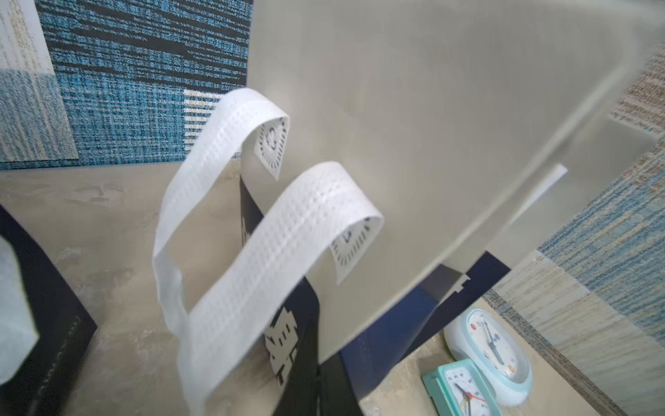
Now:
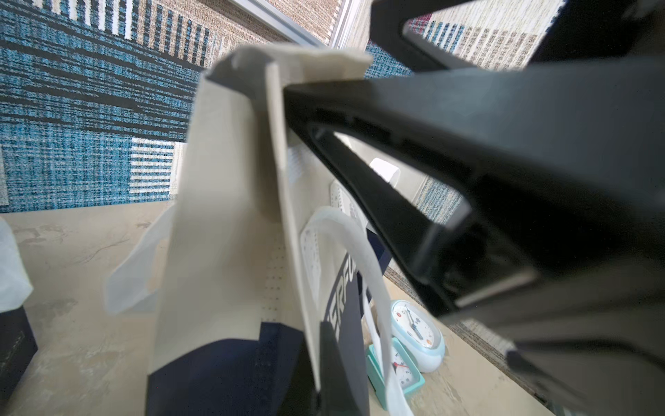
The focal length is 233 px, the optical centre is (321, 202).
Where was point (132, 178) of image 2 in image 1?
[186, 134]
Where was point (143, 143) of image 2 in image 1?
[195, 96]
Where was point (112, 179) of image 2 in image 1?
[168, 135]
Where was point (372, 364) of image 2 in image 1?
[439, 388]
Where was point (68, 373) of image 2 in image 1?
[126, 353]
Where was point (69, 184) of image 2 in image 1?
[128, 140]
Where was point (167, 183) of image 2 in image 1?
hidden
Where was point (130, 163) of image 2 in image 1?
[183, 118]
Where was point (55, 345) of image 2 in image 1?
[115, 319]
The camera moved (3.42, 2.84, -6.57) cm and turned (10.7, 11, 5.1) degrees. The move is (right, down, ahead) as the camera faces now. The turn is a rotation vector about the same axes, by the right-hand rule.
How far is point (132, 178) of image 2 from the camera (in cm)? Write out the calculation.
Same point in image 1: (186, 134)
Lens distortion: small
Without the rotation = (186, 134) rotated by (-10.7, -11, -5.1) degrees = (120, 188)
Disparity in x = 120 - 132 = -12 px
Pixels from centre = 120 - 321 = -201 px
Depth = (focal length · move right - pixels from centre · move ahead) / disparity = (233 · 3.42 - (-201) · (-6.57)) / (-12) = (796.86 - 1320.57) / (-12) = -523.71 / (-12) = 43.6 cm
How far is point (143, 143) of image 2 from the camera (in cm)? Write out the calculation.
Same point in image 1: (195, 96)
Lens distortion: small, but non-square pixels can throw off triangulation
Depth ≈ 42.8 cm
